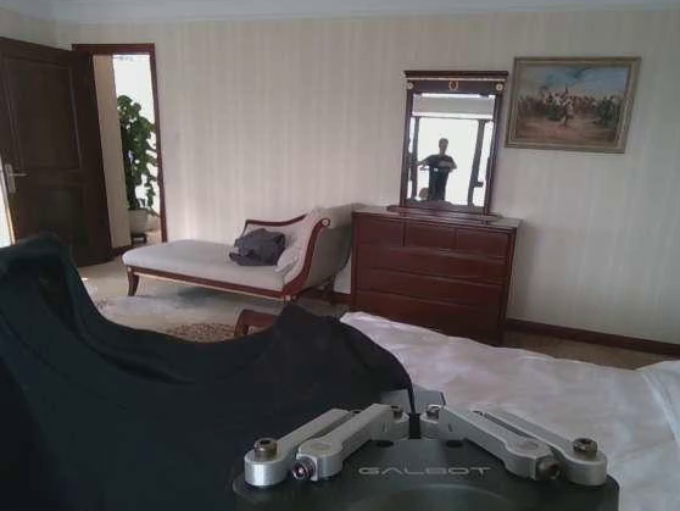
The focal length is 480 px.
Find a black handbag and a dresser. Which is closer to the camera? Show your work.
Black handbag: at (258, 248), depth: about 371.2 cm
Dresser: at (433, 267), depth: about 336.6 cm
Compare the depths: 336.6 < 371.2
Closer to the camera: dresser
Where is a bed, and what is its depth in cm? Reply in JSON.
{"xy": [548, 383], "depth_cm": 157.1}
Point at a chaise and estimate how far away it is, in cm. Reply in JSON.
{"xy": [208, 260], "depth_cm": 380.2}
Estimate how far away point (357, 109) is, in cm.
375.3
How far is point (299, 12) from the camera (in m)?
3.714
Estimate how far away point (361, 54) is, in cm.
363.7
